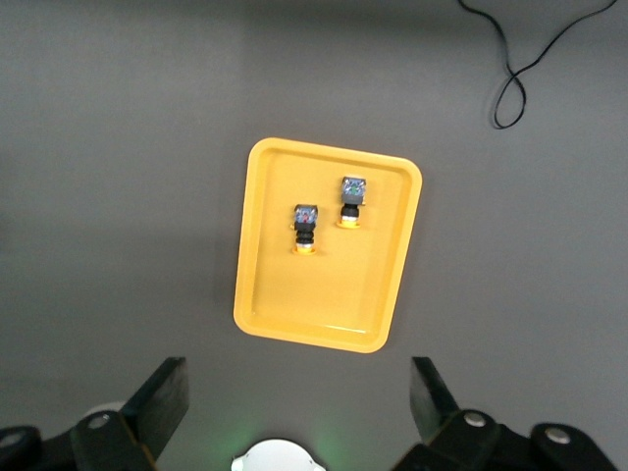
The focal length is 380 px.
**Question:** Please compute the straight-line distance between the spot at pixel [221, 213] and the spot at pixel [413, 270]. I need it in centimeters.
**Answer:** approximately 33.8 cm

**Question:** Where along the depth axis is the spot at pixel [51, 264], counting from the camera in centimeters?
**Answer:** approximately 67.9 cm

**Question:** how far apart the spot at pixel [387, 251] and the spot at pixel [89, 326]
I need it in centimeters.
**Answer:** approximately 56.8 cm

